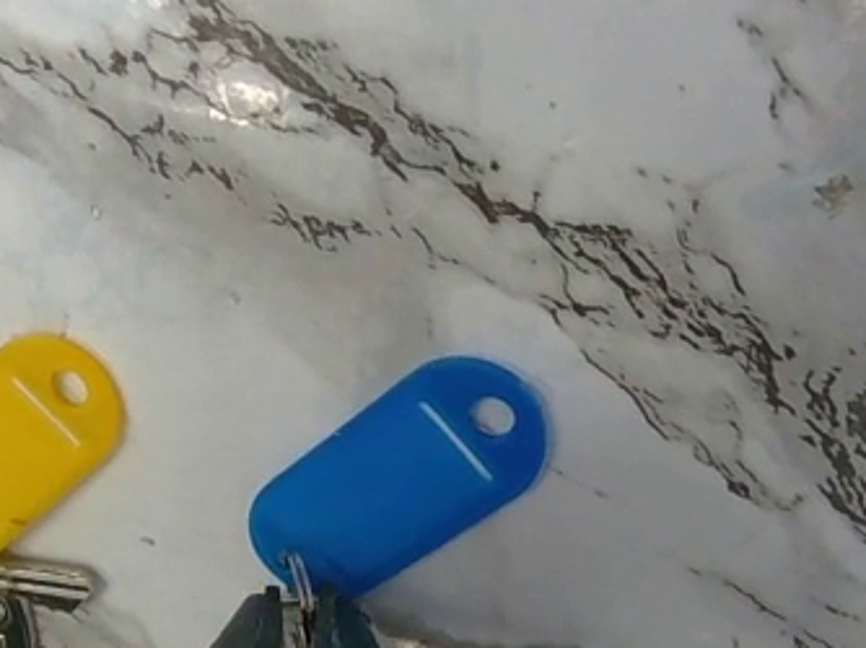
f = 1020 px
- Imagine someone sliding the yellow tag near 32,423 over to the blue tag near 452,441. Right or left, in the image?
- right
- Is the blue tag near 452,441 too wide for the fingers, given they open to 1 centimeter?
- yep
